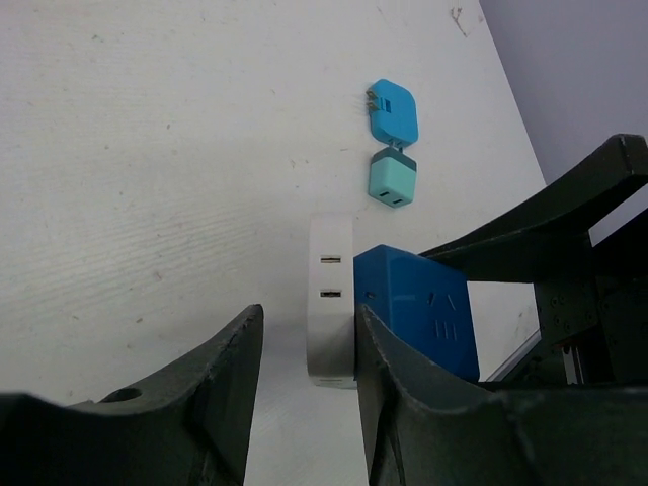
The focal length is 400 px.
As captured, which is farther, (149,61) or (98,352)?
(149,61)

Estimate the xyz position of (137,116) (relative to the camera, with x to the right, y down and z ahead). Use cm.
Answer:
(-12.9, -8.6, 26.2)

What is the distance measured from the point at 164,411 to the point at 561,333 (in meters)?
0.192

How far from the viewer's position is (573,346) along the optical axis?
0.191m

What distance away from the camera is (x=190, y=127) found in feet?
0.930

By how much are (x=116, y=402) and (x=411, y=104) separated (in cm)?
41.7

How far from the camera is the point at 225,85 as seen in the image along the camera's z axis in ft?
1.011

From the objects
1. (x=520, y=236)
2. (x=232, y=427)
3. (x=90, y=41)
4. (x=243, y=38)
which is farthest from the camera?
(x=243, y=38)

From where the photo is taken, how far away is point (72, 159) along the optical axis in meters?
0.233

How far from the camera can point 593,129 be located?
0.599 meters

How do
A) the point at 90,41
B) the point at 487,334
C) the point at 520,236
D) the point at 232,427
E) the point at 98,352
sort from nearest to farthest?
1. the point at 232,427
2. the point at 520,236
3. the point at 98,352
4. the point at 90,41
5. the point at 487,334

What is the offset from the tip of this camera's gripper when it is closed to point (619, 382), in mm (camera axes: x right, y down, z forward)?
(119, 28, 2)

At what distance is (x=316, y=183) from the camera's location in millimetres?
341

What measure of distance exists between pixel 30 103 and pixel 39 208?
0.063 meters

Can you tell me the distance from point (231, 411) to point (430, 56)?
516mm

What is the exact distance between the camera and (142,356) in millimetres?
233

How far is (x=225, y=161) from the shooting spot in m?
0.294

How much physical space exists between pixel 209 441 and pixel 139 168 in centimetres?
22.4

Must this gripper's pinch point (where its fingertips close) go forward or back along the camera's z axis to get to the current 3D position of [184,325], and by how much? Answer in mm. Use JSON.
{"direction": "forward", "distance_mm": 103}

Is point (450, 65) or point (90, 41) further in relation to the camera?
point (450, 65)

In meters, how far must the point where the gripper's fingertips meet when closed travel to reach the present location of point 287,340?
0.152

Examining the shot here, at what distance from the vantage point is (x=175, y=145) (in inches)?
10.76

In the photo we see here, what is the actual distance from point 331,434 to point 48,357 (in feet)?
0.637

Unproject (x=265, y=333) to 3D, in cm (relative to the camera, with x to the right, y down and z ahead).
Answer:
(-4.6, 6.3, 28.3)

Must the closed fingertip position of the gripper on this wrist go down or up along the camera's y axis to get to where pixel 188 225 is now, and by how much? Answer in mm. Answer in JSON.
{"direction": "up", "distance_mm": 39}

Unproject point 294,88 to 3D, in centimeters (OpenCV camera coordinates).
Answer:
(-3.2, -14.0, 35.0)

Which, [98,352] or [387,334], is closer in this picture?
[387,334]
